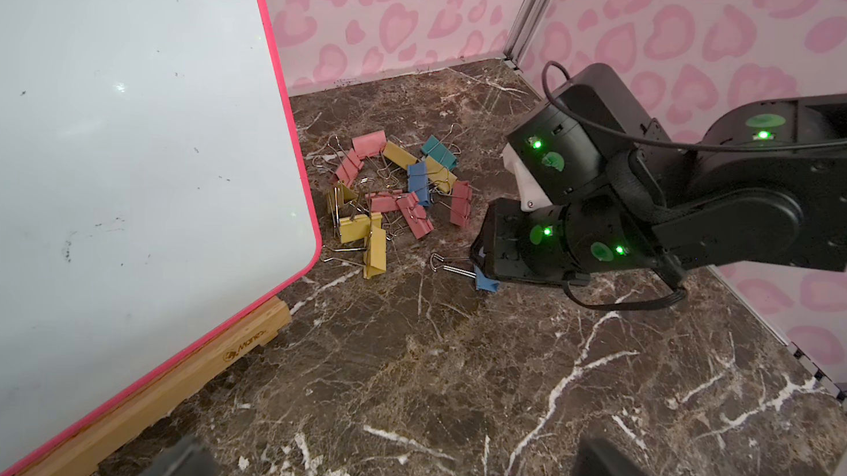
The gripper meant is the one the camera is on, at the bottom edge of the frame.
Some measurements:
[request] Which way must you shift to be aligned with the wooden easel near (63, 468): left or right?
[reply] left
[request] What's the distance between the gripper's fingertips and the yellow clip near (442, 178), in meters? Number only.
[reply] 0.438
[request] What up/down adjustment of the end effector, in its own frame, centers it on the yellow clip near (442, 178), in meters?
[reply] down by 0.077
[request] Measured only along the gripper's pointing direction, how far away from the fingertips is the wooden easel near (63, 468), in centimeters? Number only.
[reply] 9.1
